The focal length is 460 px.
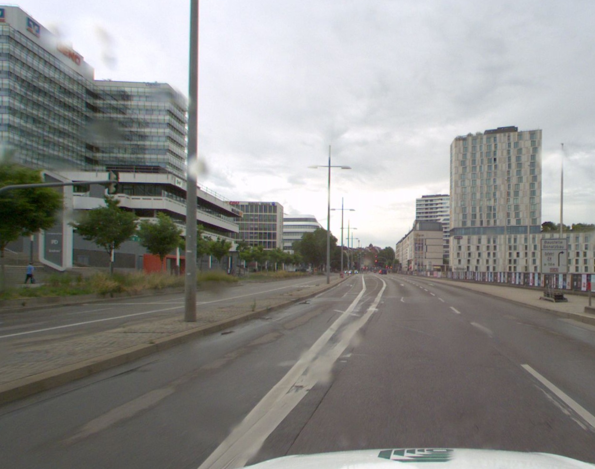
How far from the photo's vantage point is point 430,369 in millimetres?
6538

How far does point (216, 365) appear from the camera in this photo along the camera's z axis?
26.1 feet

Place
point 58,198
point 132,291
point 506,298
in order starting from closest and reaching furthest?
point 506,298
point 58,198
point 132,291

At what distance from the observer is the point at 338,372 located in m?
6.84

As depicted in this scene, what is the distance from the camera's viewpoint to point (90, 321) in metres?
16.7

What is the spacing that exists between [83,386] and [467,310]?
40.2 feet

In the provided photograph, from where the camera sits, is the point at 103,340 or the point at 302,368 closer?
the point at 302,368

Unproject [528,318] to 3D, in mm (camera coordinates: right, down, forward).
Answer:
(7053, 2490, 12771)

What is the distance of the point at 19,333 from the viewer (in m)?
13.7

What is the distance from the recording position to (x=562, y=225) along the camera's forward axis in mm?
25021

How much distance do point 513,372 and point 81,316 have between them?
16.2 metres

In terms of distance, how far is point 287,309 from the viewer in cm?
1852

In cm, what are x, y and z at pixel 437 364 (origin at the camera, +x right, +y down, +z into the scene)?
(224, 204, 695)

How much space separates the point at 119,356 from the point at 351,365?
3.96 meters

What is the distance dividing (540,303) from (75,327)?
1596cm

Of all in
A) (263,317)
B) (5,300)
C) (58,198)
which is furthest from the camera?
(58,198)

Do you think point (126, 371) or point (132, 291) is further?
point (132, 291)

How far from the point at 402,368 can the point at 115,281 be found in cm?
2743

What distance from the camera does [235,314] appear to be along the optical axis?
1521 centimetres

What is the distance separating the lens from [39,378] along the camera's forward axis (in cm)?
694

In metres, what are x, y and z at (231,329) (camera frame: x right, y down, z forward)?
(-1.69, 2.71, 13.92)

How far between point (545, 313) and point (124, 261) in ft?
238

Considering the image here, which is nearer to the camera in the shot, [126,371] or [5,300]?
[126,371]
